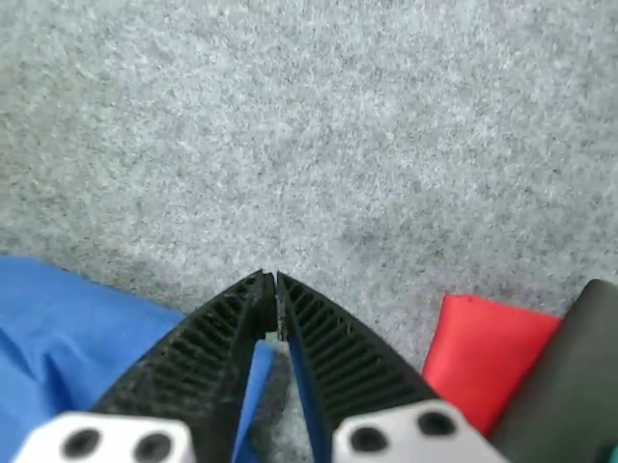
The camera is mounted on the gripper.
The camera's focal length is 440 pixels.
(1) I'd like the distance from the camera to the point at (x=99, y=443).
Solution: 7.3 centimeters.
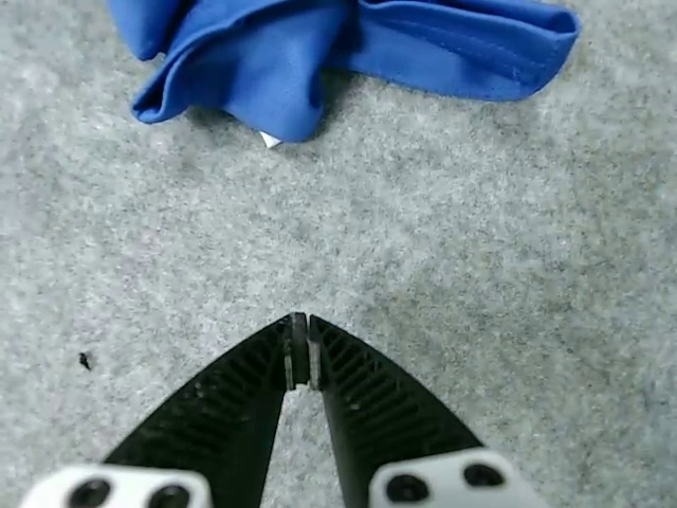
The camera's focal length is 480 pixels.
(2) I'd like the distance from the camera to the point at (x=442, y=22).
Solution: 15.6 centimeters.
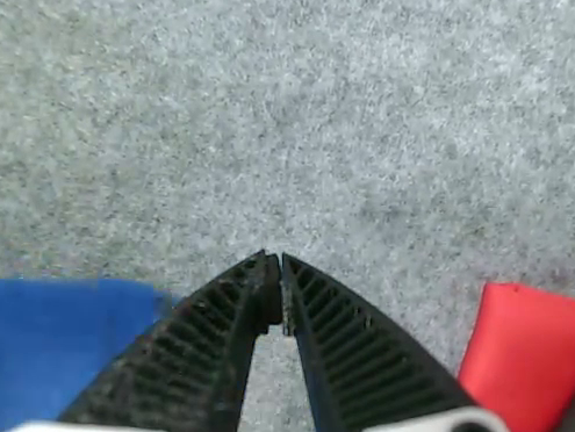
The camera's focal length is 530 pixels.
(3) I'd like the distance from the camera to the red shirt at (x=530, y=348).
Solution: 14.6 centimeters.
